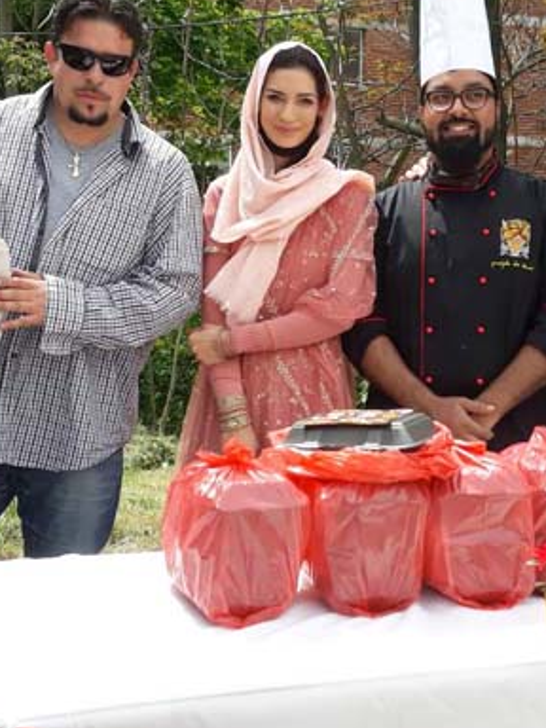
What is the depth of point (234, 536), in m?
1.740
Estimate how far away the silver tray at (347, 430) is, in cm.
186.6
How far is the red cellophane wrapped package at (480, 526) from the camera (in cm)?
181.3
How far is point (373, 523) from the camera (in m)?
1.786
